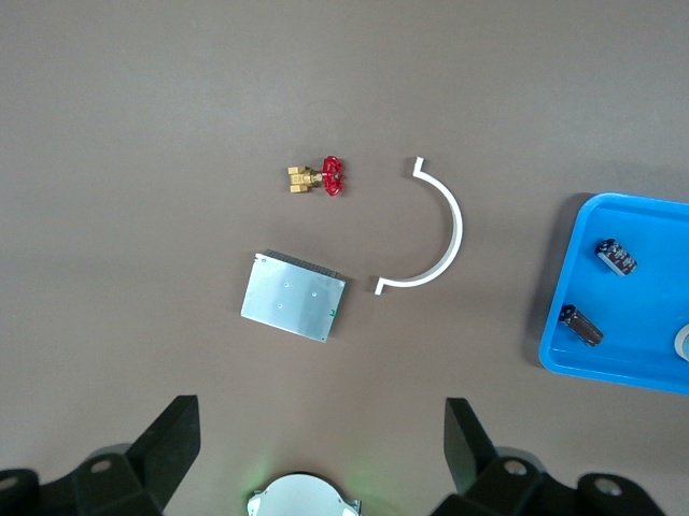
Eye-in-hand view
Relative to the camera, the surface at (627, 473) sits at a depth of 666 mm.
The distance from the surface at (43, 161) to the surface at (435, 498) is 811 mm.
The estimated depth of the surface at (509, 95) from the camera is 542 mm.
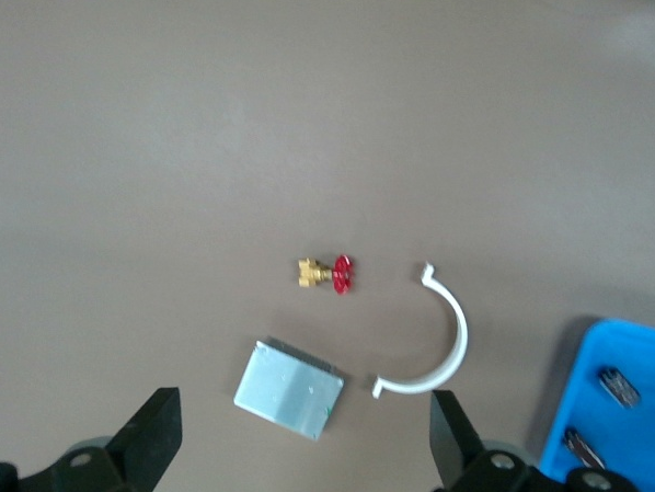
Relative to the camera, the surface at (588, 305) sits at a depth of 568 mm.
The distance from the surface at (477, 389) to the surface at (588, 305) is 191 mm.
The estimated depth of the surface at (653, 45) from the camera is 530 mm.
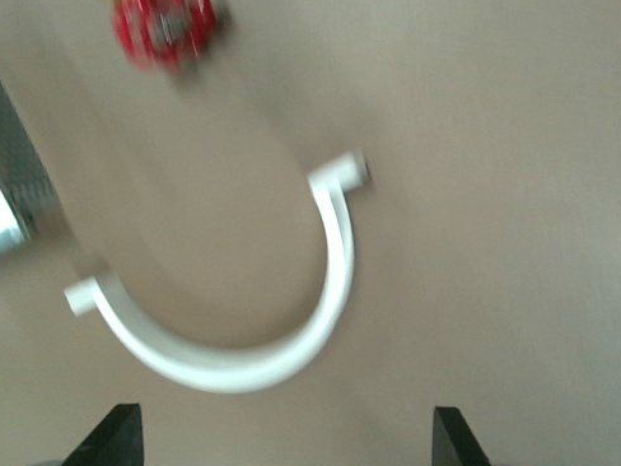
Relative to the camera, the surface at (608, 252) sits at a depth of 240 mm.
The distance from the surface at (75, 257) to the surface at (356, 10) is 230 mm.
The estimated depth of the surface at (337, 119) from the camera is 259 mm.
